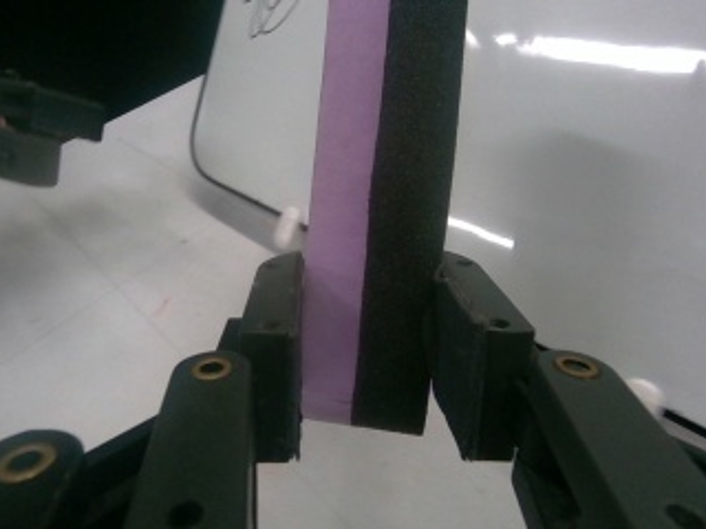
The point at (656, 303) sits 6.1 in from the camera.
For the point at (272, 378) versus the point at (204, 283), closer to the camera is the point at (272, 378).
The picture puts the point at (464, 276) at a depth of 3.7 in.
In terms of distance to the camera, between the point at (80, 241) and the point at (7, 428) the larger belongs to the point at (80, 241).
